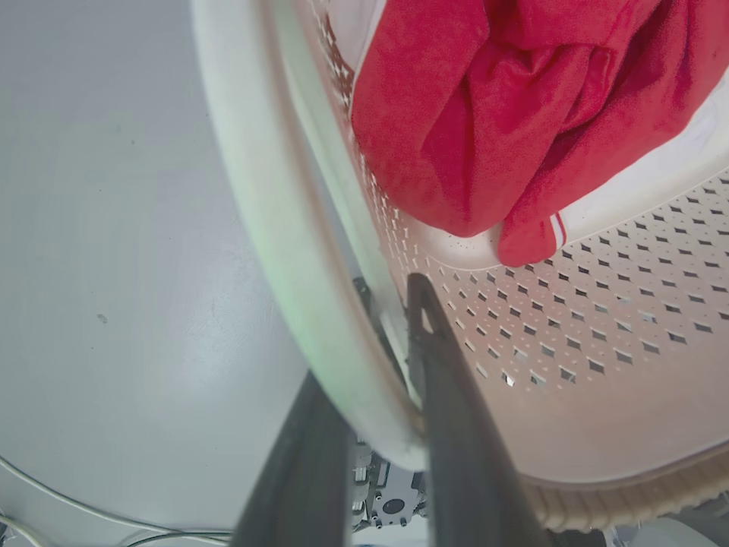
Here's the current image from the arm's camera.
Q: Pick the nearer of the spot at pixel (581, 156) and the spot at pixel (653, 245).
A: When the spot at pixel (581, 156) and the spot at pixel (653, 245) are compared by distance to the camera, the closer is the spot at pixel (581, 156).
Q: The spot at pixel (635, 123) closer than 14 inches to the lens?
A: yes
Q: Distance of the spot at pixel (610, 195) from camera < 7 inches?
A: no
Q: Check whether the distance from the camera to the spot at pixel (528, 229) exceeds 20 inches.
A: no
Q: Looking at this photo, what's the depth of the spot at pixel (612, 105)?
A: The depth at the spot at pixel (612, 105) is 7.5 inches.
Q: How far is it from the spot at pixel (612, 105) over to the spot at pixel (581, 156)?
A: The actual distance between the spot at pixel (612, 105) and the spot at pixel (581, 156) is close to 1.2 inches.
